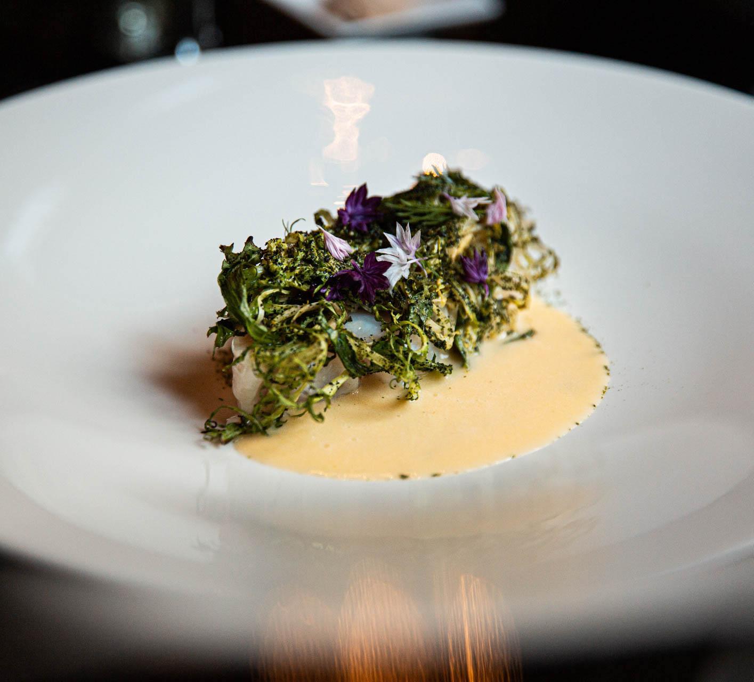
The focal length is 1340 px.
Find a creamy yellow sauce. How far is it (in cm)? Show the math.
Pixel: (451, 411)
Endpoints: (243, 453), (605, 363)
Size in the image = sqrt((605 - 243)^2 + (453 - 363)^2) = 373 px
Real size ≈ 10.2 cm
Distance = focal length * real size / size in the image = 1340 * 10.2 / 373 = 36.6 cm
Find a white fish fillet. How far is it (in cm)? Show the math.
Pixel: (253, 382)
Endpoints: (234, 374), (357, 380)
Size in the image = sqrt((357 - 234)^2 + (380 - 374)^2) = 123 px
Real size ≈ 3.3 cm
Distance = focal length * real size / size in the image = 1340 * 3.3 / 123 = 36.0 cm
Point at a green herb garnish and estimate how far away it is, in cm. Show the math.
Pixel: (408, 313)
Endpoints: (206, 421), (532, 225)
Size in the image = sqrt((532 - 206)^2 + (421 - 225)^2) = 380 px
Real size ≈ 10.4 cm
Distance = focal length * real size / size in the image = 1340 * 10.4 / 380 = 36.7 cm
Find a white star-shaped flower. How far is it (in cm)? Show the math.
Pixel: (400, 253)
Endpoints: (390, 290), (407, 225)
Size in the image = sqrt((407 - 390)^2 + (290 - 225)^2) = 67 px
Real size ≈ 1.9 cm
Distance = focal length * real size / size in the image = 1340 * 1.9 / 67 = 38.0 cm
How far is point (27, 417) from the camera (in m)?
0.349
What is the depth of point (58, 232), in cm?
44.0
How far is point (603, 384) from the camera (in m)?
0.382
